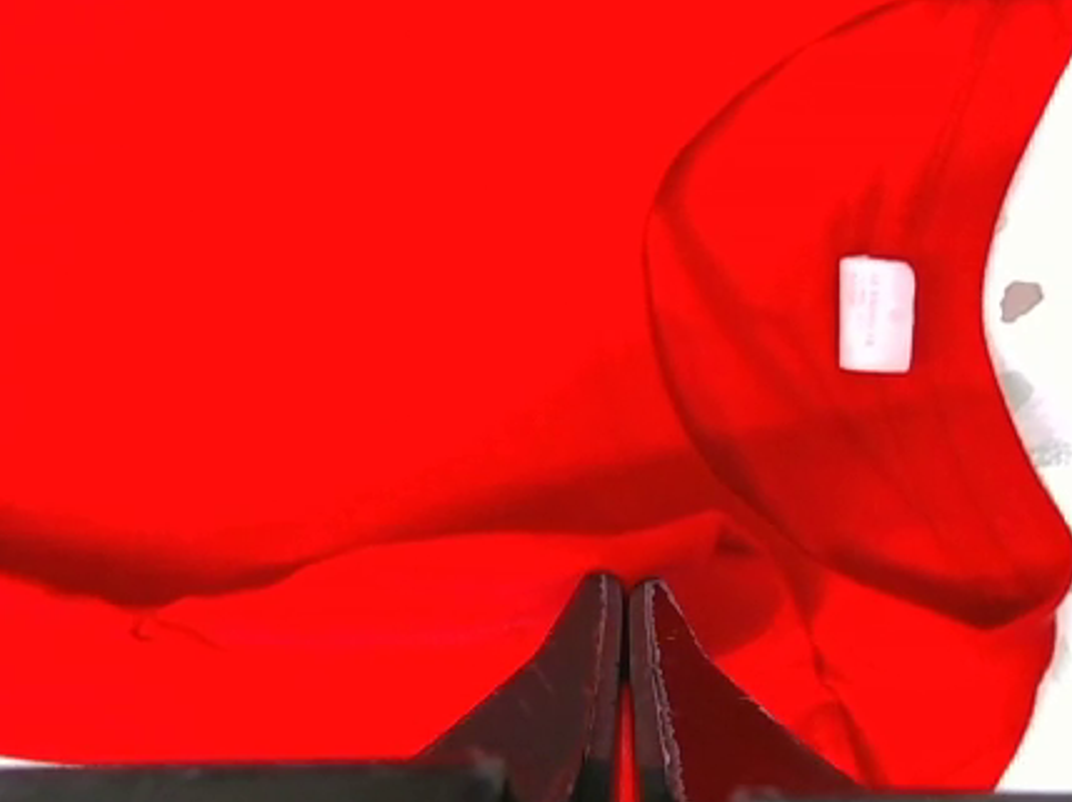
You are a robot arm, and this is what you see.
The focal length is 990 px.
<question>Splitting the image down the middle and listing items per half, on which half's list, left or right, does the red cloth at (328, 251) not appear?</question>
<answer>right</answer>
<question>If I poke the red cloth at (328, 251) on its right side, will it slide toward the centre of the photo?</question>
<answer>no</answer>
